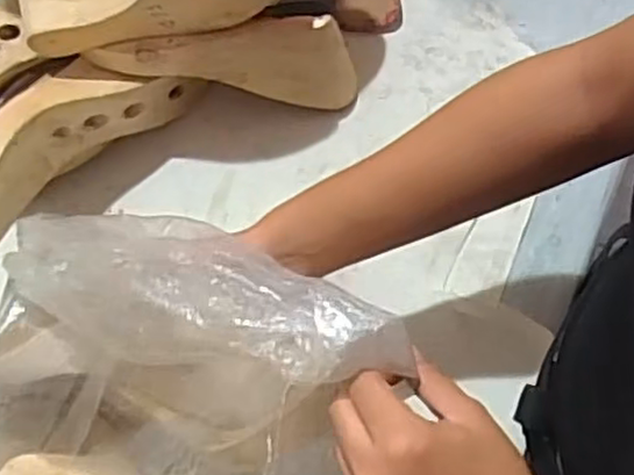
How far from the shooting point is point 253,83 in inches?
24.29

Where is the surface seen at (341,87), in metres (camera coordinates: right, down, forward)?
(0.021, -0.125, 0.625)

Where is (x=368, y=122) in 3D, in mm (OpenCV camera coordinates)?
(45, -99, 646)

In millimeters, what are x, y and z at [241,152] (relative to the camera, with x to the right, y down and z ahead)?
(-64, -77, 687)

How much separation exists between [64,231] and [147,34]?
6.54 inches

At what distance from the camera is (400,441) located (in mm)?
340

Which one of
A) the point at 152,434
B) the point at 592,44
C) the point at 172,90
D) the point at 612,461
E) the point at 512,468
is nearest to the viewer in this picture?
the point at 612,461

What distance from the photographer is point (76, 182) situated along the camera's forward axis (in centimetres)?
67.2

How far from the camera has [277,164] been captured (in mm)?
646

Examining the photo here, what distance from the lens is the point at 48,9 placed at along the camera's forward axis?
57.8cm

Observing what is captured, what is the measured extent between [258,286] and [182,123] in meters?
0.328

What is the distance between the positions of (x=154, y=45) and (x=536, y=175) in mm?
316

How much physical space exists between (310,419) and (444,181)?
0.487 ft

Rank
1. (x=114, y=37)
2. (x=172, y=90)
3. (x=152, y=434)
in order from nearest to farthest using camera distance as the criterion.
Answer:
(x=152, y=434)
(x=114, y=37)
(x=172, y=90)

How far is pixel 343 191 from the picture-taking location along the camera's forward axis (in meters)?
0.456

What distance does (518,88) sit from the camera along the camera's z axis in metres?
0.405

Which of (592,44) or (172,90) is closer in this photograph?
(592,44)

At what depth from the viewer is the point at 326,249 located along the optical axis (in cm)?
46.5

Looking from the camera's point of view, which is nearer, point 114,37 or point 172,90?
point 114,37

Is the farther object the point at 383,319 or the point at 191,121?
the point at 191,121

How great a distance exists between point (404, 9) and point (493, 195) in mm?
301

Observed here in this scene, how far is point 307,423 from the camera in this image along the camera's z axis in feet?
1.410

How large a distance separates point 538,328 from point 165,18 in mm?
354
